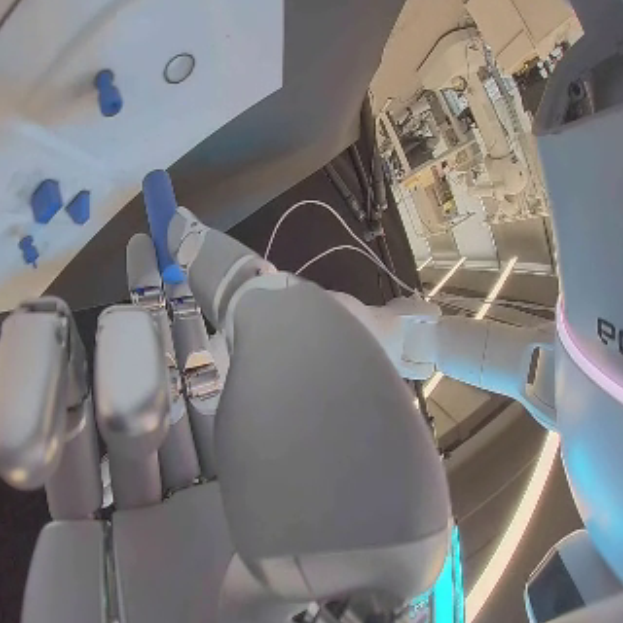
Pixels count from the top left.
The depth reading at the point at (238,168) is 35.3 cm.
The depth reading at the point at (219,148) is 26.8 cm.
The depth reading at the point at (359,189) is 70.5 cm.
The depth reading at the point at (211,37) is 12.8 cm.
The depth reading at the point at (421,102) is 286.5 cm.
